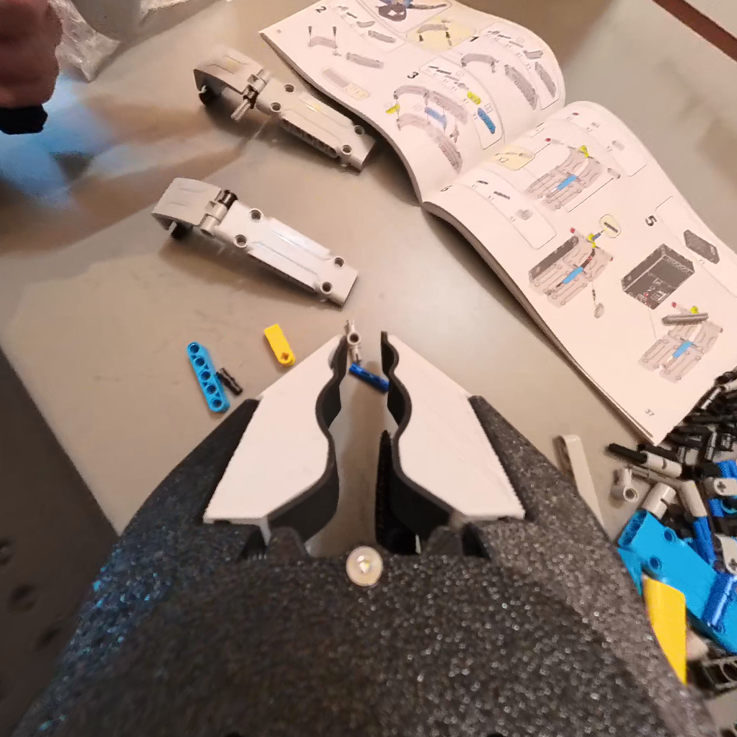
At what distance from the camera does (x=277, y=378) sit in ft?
0.547

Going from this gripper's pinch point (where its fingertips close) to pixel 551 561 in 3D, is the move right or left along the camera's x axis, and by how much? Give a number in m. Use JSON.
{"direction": "right", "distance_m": 0.034}

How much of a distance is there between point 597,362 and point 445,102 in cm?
17.6

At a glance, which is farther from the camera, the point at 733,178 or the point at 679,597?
the point at 733,178

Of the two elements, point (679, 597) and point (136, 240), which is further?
point (136, 240)

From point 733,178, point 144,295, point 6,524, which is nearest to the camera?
point 6,524

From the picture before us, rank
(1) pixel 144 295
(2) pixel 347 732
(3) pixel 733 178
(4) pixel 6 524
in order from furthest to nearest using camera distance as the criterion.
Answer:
(3) pixel 733 178, (1) pixel 144 295, (4) pixel 6 524, (2) pixel 347 732

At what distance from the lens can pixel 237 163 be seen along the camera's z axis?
0.197 metres

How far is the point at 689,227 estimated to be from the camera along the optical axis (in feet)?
0.617

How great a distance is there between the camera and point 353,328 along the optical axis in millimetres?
169

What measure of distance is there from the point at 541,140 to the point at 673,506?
21.7 cm

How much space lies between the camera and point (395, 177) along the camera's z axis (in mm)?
198

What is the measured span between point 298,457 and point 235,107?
246mm

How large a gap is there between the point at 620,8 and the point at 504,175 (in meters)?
0.202

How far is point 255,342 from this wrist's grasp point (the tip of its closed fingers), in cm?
6.5

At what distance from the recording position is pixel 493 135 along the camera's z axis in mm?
194

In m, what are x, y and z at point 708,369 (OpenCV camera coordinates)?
(0.186, 0.000, 0.169)

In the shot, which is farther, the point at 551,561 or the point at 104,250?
the point at 104,250

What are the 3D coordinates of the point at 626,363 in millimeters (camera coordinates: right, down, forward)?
(141, -3, 169)

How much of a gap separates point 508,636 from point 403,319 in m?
0.148

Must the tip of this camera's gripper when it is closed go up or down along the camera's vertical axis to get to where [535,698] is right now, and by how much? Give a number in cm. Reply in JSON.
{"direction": "down", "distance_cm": 5.6}

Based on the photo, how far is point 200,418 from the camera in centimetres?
16.0

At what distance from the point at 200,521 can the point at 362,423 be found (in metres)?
0.105

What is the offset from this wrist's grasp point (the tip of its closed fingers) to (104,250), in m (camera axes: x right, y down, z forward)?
(-0.153, -0.054, 0.028)

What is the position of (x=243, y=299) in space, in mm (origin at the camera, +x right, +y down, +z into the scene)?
(-71, -39, 176)

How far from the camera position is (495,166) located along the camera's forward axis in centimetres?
18.8

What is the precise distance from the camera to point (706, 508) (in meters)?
0.152
